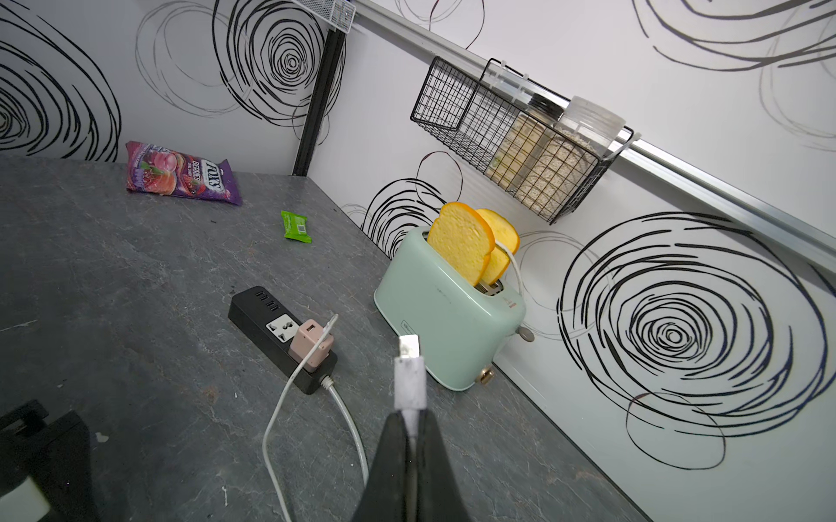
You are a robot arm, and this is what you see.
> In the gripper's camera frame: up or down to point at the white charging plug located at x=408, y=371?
Up.
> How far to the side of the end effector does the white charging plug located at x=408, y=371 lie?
Left: 0.1 cm.
